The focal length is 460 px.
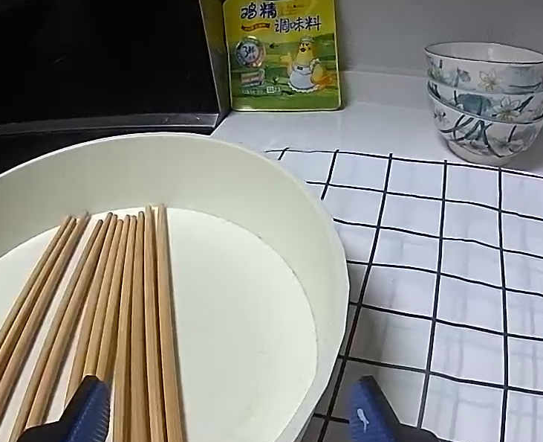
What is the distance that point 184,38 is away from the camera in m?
0.46

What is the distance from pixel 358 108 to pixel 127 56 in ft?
0.89

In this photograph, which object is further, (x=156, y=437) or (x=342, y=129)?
(x=342, y=129)

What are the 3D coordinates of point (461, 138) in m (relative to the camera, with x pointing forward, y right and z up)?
(0.378, 0.169, 0.077)

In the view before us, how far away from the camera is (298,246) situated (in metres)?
0.25

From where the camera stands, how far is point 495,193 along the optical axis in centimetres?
33.6

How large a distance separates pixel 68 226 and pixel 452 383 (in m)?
0.28

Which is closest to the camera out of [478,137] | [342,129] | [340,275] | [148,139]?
[340,275]

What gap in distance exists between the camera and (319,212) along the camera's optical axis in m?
0.22

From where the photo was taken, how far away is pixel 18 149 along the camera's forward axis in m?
0.55

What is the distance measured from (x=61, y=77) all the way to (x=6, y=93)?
121mm

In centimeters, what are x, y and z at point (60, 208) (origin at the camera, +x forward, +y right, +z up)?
(32.5, -16.1, 1.3)

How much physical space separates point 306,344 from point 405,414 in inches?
2.53

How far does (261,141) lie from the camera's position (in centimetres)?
46.3

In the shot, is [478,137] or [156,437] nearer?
[156,437]

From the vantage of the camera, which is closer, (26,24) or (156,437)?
(156,437)

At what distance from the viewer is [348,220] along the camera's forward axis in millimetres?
340

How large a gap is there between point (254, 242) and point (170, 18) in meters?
0.29

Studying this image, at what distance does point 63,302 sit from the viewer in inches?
10.21

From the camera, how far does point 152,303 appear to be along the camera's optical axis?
25.1 centimetres

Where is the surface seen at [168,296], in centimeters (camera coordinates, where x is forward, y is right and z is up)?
(25.6, -5.9, -4.3)

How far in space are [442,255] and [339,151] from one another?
0.450ft

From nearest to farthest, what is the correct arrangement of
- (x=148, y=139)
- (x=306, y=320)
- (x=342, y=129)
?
(x=306, y=320) < (x=148, y=139) < (x=342, y=129)
